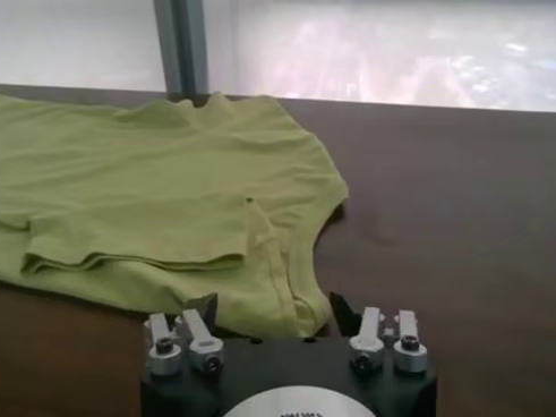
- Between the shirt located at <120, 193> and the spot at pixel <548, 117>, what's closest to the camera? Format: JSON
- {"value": "shirt located at <120, 193>"}
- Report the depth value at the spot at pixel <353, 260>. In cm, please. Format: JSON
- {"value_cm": 28.4}
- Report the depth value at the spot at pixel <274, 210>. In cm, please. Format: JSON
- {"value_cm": 32.8}
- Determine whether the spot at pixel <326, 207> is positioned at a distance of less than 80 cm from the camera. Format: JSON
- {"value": true}
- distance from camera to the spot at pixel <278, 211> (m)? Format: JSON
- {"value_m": 0.327}
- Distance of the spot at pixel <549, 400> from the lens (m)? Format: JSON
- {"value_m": 0.199}
